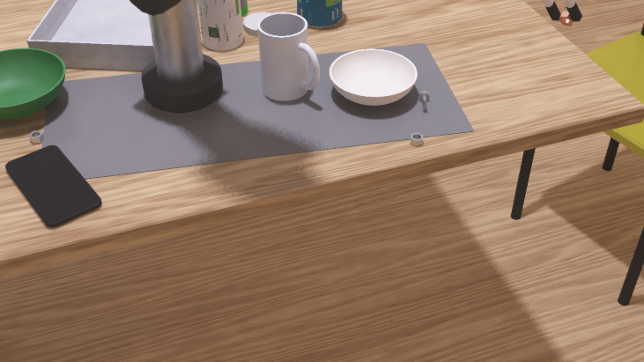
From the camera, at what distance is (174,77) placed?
1.106m

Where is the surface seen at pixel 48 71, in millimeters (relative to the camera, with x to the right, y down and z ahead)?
(-395, -158, 1161)

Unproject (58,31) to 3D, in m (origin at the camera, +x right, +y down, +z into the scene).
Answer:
(-0.423, -0.240, 1.286)

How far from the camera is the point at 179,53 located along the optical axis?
3.547ft

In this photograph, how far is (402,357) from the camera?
1893 mm

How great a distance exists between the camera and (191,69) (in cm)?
110.4

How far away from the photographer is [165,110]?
1116mm

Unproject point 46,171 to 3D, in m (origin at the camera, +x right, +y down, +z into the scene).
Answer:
(-0.347, -0.012, 1.010)

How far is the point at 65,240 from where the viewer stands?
3.046ft

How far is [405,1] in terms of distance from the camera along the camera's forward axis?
1367mm

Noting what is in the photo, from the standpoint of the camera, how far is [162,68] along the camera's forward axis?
1.103 m

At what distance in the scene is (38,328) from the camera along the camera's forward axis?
1.963 meters
